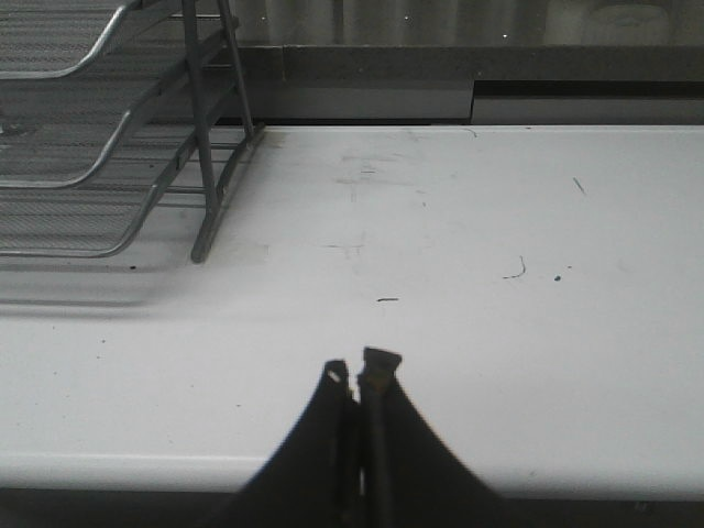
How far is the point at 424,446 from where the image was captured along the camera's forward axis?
79mm

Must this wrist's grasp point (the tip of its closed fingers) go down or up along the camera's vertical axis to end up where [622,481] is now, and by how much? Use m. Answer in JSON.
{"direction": "down", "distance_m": 0.082}

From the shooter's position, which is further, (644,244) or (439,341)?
(644,244)

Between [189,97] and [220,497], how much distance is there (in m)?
0.32

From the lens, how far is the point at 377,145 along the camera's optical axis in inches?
24.58

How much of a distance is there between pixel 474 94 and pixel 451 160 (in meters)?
0.12

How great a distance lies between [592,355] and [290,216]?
273 mm

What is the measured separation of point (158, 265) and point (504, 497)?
296mm

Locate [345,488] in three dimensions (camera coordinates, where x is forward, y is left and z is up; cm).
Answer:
(6.9, 0.0, -3.0)

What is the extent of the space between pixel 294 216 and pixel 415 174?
0.14 m

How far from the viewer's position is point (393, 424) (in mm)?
85

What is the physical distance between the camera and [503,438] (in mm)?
290

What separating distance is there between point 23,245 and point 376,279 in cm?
28.4

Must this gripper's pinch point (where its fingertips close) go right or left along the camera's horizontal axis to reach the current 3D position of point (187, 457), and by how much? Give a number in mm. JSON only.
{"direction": "left", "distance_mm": 87}

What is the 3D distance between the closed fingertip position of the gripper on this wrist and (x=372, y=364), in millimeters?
13

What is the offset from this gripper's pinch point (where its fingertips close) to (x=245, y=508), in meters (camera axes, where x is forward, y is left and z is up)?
(-0.052, 0.015, 0.001)

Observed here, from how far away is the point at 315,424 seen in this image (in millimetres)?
86

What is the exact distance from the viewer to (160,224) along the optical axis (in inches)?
18.89

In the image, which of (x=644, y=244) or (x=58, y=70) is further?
(x=644, y=244)

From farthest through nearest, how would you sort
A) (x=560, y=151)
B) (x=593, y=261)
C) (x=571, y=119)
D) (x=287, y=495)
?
(x=571, y=119), (x=560, y=151), (x=593, y=261), (x=287, y=495)

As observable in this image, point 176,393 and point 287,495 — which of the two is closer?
point 287,495

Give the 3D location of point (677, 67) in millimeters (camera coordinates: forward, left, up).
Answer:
(611, -367, 205)

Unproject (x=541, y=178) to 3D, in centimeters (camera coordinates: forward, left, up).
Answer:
(54.8, -19.4, 7.3)

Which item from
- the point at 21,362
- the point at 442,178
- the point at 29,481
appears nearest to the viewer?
the point at 29,481

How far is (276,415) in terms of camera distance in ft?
1.00

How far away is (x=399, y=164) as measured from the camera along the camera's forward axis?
58.2 centimetres

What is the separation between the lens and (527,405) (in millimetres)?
308
